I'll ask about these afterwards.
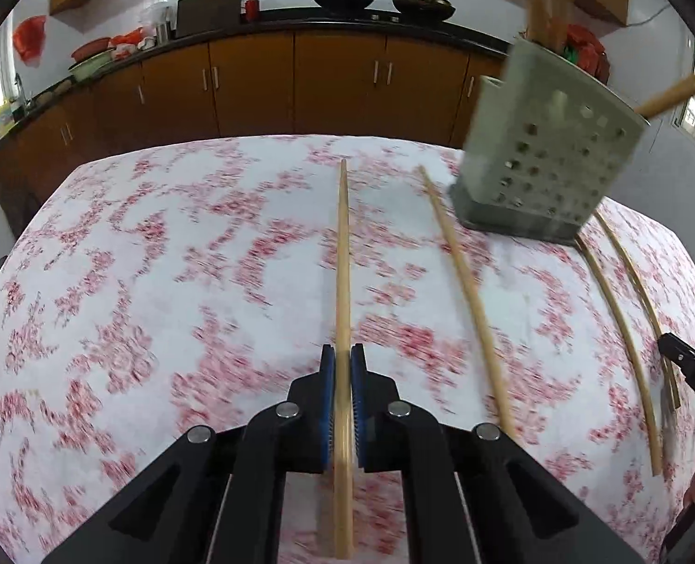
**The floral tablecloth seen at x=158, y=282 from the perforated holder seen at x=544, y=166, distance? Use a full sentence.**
Measured in 3D, the distance from the floral tablecloth seen at x=158, y=282 to the perforated holder seen at x=544, y=166 is 26.4 cm.

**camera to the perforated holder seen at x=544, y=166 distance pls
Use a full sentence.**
The camera depth at the perforated holder seen at x=544, y=166 is 15.1 cm.

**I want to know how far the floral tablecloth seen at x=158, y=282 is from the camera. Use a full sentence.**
The floral tablecloth seen at x=158, y=282 appears at a camera distance of 14.9 cm.

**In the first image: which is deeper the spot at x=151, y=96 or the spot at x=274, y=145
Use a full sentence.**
Ranking the spot at x=151, y=96 and the spot at x=274, y=145 by depth, the farther comes out as the spot at x=151, y=96.

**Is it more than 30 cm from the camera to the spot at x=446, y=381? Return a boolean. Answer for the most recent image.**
false

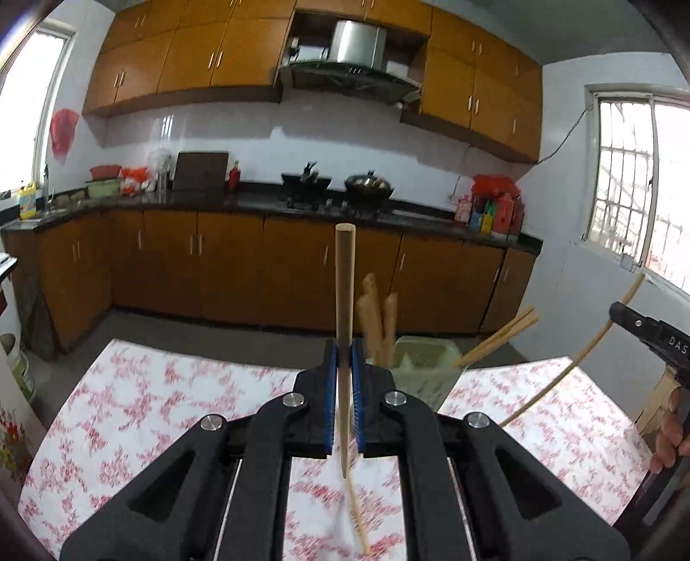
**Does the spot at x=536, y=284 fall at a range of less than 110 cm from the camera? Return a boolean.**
false

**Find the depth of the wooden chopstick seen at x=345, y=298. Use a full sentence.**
The z-distance from the camera to the wooden chopstick seen at x=345, y=298 is 10.0 cm.

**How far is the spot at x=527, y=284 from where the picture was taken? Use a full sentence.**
In camera coordinates, the spot at x=527, y=284 has a depth of 175.2 cm.

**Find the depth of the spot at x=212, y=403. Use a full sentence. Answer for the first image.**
The camera depth at the spot at x=212, y=403 is 11.2 cm.

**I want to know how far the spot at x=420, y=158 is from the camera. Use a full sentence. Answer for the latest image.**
Measured from the camera, the spot at x=420, y=158 is 185.2 cm away.

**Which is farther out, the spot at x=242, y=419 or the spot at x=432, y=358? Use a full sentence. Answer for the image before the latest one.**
Between the spot at x=242, y=419 and the spot at x=432, y=358, the more distant from the lens is the spot at x=432, y=358.

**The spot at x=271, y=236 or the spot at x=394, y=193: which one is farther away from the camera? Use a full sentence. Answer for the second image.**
As for the spot at x=271, y=236 and the spot at x=394, y=193, the farther away is the spot at x=394, y=193.

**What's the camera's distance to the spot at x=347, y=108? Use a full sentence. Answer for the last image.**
The spot at x=347, y=108 appears at a camera distance of 164.6 cm.

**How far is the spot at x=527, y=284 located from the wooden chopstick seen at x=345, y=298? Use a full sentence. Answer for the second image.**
distance from the spot at x=527, y=284 to the wooden chopstick seen at x=345, y=298 is roughly 220.1 cm

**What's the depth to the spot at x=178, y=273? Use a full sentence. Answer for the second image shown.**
The depth of the spot at x=178, y=273 is 135.2 cm.

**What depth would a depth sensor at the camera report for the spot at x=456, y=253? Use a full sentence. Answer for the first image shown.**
Looking through the camera, the spot at x=456, y=253 is about 18.0 cm away.

